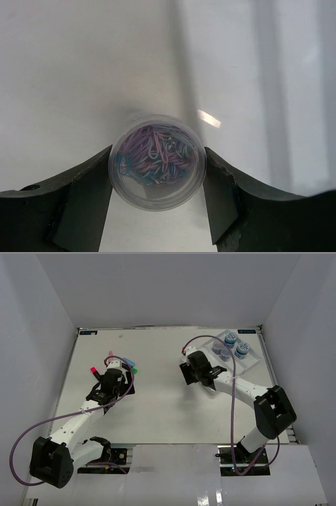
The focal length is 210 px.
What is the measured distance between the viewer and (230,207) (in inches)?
3.24

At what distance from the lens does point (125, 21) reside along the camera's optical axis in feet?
0.704

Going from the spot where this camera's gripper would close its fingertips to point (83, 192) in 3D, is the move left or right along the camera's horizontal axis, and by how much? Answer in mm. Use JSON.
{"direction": "left", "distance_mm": 31}

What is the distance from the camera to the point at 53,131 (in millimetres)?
218

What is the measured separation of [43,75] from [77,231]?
18.3 centimetres

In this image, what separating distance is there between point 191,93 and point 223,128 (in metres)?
0.056

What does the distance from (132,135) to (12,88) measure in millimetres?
161

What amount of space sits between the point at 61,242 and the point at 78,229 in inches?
0.43

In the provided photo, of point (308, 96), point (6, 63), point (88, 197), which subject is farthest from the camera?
point (308, 96)

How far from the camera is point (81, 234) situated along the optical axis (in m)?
0.088

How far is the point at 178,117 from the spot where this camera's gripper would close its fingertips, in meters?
0.093

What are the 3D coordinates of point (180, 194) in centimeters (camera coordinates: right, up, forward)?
(0.7, -4.2, 13.2)

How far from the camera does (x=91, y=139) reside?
22.4cm

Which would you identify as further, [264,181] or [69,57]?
[264,181]

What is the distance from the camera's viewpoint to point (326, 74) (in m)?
0.252

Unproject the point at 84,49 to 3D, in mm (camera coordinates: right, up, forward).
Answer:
(-87, 83, 212)

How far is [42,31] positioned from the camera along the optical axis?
205 mm

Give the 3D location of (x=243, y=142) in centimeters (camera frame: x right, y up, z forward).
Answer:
(9.1, -1.6, 24.8)

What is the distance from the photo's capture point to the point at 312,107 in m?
0.255

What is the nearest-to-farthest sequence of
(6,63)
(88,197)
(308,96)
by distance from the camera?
1. (88,197)
2. (6,63)
3. (308,96)

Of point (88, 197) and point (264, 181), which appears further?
point (264, 181)

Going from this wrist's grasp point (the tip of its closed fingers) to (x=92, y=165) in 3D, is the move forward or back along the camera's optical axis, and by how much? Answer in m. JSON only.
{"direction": "back", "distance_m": 0.044}

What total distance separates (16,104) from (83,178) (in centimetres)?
17.5

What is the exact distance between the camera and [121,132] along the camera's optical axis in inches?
8.99

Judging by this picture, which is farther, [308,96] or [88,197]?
[308,96]

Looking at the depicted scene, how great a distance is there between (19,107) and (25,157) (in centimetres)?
5.3

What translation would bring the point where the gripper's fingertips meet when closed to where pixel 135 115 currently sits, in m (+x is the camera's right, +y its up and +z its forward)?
(-0.030, 0.031, 0.078)
